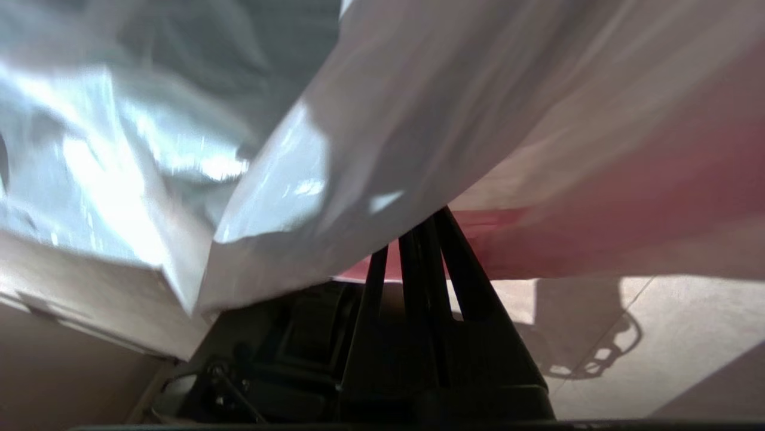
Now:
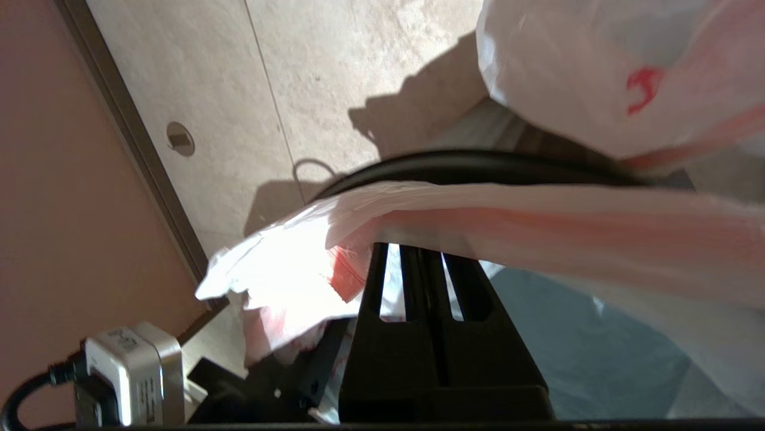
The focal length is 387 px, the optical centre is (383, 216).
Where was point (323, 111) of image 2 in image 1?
out of view
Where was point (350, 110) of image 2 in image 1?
out of view
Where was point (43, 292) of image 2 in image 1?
out of view
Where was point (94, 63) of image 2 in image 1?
out of view
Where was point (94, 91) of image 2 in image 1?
out of view
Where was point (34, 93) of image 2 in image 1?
out of view
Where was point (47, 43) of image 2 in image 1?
out of view
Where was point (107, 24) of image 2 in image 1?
out of view
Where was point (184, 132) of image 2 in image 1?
out of view
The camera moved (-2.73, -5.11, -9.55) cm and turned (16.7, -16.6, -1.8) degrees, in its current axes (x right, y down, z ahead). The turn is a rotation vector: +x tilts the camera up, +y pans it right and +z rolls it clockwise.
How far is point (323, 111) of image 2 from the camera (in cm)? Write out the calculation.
Same point in image 1: out of view, so can't triangulate
Depth ~ 47.4 cm
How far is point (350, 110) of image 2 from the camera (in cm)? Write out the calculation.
Same point in image 1: out of view, so can't triangulate
Depth ~ 45.6 cm
